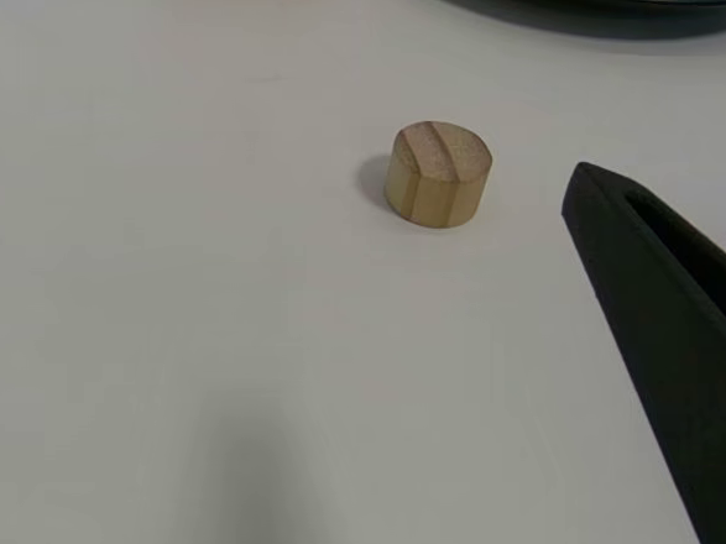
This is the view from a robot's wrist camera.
<question>What's the camera depth reading for the spot at [146, 344]?</question>
<answer>about 8.7 in</answer>
<question>Depth of the spot at [110, 317] from the viewer?</question>
<answer>about 8.8 in</answer>
<question>Camera-to-spot at [669, 256] range?</question>
<answer>about 4.2 in</answer>
<question>is the spot at [246, 330] closer than 4.5 in to the camera</question>
<answer>no</answer>
<question>between the spot at [538, 291] and the spot at [388, 93] which is further from camera</question>
<answer>the spot at [388, 93]</answer>
<question>Would the spot at [455, 77] be more than 30 in from the camera in this shot?</question>
<answer>no</answer>
